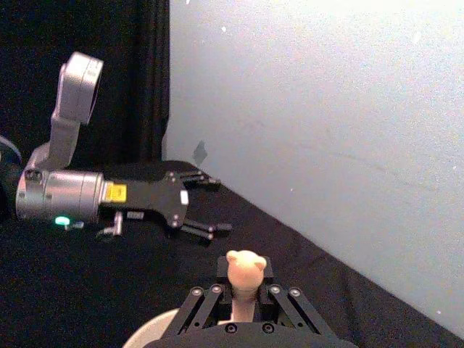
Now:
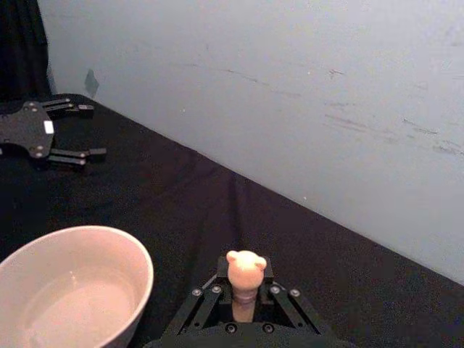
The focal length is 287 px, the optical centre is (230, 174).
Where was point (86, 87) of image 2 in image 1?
[194, 156]
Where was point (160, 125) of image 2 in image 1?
[262, 200]
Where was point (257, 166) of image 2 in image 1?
[372, 261]
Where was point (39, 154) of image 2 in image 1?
[175, 224]
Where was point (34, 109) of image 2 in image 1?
[173, 179]
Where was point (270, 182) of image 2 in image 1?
[389, 282]
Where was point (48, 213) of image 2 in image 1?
[159, 278]
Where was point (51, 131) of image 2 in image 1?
[186, 202]
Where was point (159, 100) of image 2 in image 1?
[265, 176]
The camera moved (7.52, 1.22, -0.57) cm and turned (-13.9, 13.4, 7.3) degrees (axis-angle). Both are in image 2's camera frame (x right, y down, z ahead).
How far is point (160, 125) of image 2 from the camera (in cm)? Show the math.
Same point in image 1: (262, 200)
Lens distortion: small
Corrected for the turn = (262, 200) rotated by (13.9, -13.4, -7.3) degrees = (193, 130)
Disparity in x = 193 − 160 = 33 px
Pixels from centre = 193 − 230 = -37 px
Depth = (focal length × move right − pixels from centre × move ahead) / disparity = (287 × 7.52 − (-37) × (-0.57)) / 33 = (2158.24 − 21.09) / 33 = 2137.15 / 33 = 64.8 cm
